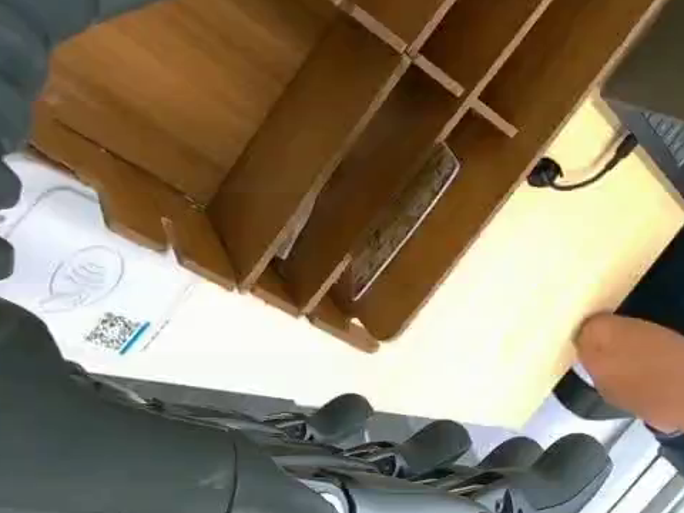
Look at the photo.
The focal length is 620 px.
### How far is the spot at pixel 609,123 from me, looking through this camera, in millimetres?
437 millimetres.

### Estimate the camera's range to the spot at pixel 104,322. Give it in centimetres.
30.8 centimetres.

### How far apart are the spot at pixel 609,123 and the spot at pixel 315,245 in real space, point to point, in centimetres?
30.3 centimetres.

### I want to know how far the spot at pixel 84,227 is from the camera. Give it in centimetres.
27.7 centimetres.

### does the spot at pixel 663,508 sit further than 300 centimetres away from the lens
Yep.

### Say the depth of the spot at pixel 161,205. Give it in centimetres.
23.9 centimetres.

